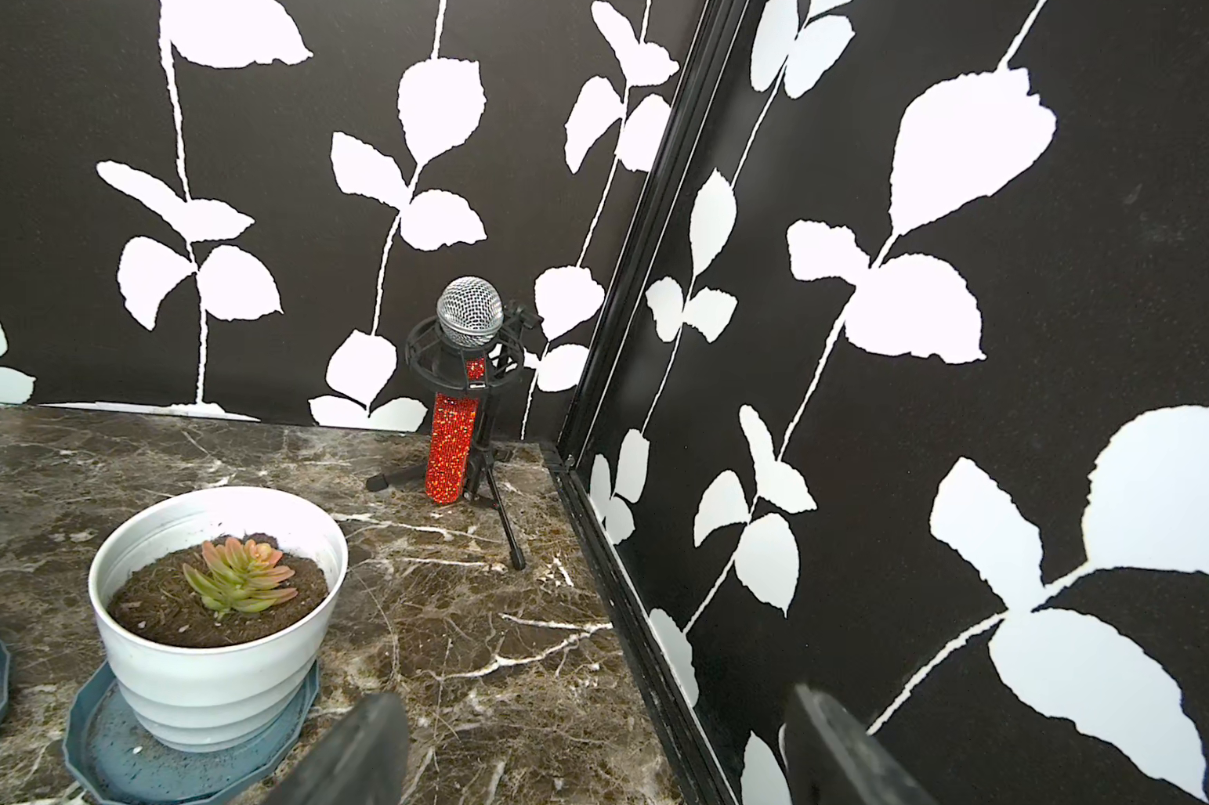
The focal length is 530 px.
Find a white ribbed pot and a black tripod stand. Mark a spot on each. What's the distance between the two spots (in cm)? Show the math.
White ribbed pot: at (206, 697), depth ≈ 29.1 cm
Black tripod stand: at (436, 361), depth ≈ 42.4 cm
Offset in the image plane ≈ 20.5 cm
Depth offset = 42.4 - 29.1 = 13.3 cm
Straight-line distance = sqrt(offset in the image plane^2 + depth offset^2) = sqrt(20.5^2 + 13.3^2) = 24.4 cm
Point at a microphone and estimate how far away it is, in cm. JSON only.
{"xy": [467, 302], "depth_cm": 40.7}
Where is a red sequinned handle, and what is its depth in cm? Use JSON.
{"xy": [451, 474], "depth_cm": 52.3}
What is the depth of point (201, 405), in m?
0.608
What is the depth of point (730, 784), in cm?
49.6
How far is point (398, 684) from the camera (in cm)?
41.8
